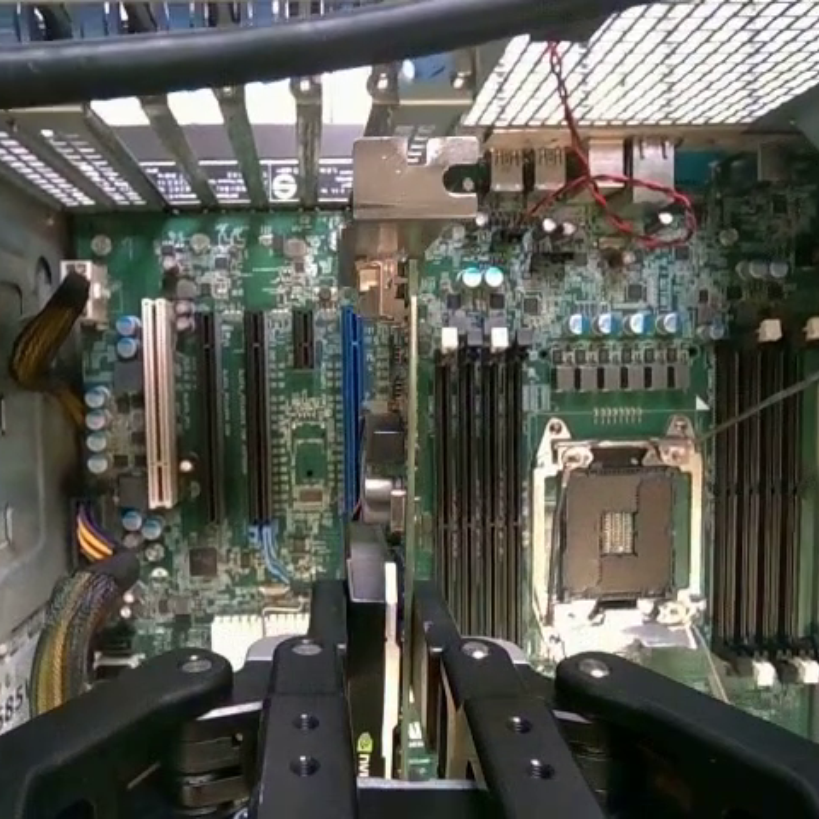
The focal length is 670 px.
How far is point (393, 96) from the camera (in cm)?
17.6
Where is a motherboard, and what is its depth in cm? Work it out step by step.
Location: (574, 507)
Edges: (86, 431), (809, 446)
Apparent size = √((809 − 86)² + (446 − 431)²) = 723 px
Physical size ≈ 31.7 cm
Distance from the camera = focal length × physical size / apparent size = 670 × 31.7 / 723 = 29.4 cm
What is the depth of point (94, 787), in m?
0.084
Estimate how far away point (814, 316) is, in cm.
28.4
